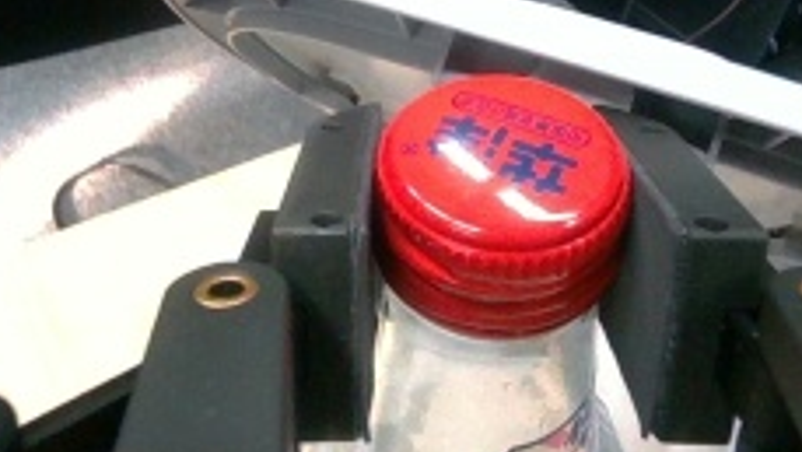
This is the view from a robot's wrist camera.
How much jaw opening does the red cap require? 2.8cm
how far away is the red cap from the camera in this shot 9.0cm
